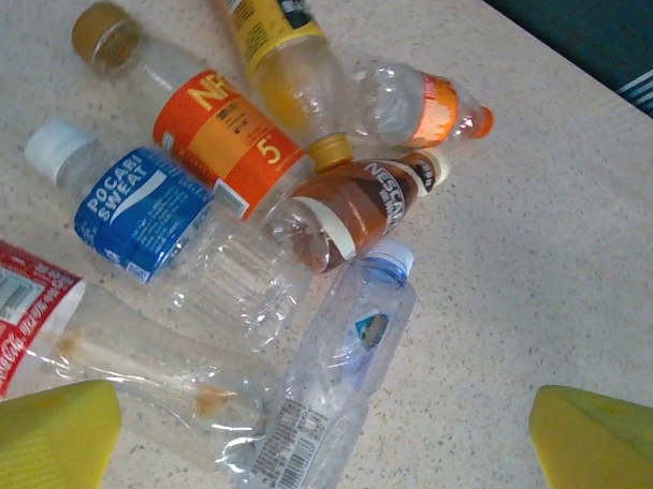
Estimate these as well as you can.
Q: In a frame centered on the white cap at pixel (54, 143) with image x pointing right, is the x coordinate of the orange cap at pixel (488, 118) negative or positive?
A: positive
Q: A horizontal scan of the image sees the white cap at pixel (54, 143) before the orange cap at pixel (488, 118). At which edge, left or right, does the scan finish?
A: right
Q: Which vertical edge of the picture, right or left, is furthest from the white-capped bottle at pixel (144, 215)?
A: right
